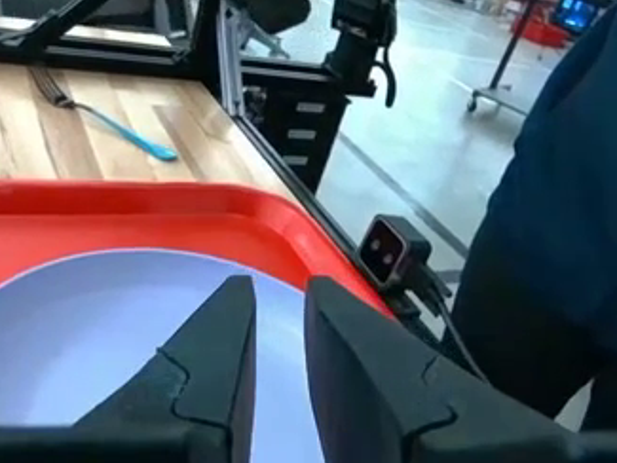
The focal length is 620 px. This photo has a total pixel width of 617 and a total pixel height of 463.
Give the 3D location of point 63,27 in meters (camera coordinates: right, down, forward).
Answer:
(-0.290, -0.242, 0.687)

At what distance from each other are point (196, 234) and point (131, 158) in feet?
0.44

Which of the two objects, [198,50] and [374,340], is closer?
[374,340]

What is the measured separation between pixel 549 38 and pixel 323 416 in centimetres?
542.9

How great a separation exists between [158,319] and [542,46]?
5.29 m

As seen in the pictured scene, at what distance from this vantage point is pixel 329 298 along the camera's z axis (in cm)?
9.7

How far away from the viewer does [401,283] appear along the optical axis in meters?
0.49

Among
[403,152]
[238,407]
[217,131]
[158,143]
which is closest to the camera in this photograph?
[238,407]

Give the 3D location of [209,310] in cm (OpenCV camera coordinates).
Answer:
(-1.5, 1.2, 9.0)

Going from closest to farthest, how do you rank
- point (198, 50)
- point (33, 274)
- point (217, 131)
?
point (33, 274)
point (217, 131)
point (198, 50)

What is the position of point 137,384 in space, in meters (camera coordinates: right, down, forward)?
(-0.019, 0.017, 0.067)

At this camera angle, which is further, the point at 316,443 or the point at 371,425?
the point at 316,443

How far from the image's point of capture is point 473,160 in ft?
10.95

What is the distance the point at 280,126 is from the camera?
892mm

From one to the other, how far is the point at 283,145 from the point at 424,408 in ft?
2.83

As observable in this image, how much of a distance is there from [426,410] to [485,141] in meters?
3.75

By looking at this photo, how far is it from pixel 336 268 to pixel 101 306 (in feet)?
0.61

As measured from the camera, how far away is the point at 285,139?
0.91 meters

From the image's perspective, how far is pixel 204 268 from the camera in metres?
0.40

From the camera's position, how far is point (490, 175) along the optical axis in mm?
3215

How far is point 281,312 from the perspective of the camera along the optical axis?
0.40m

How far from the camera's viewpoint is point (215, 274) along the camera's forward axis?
15.97 inches
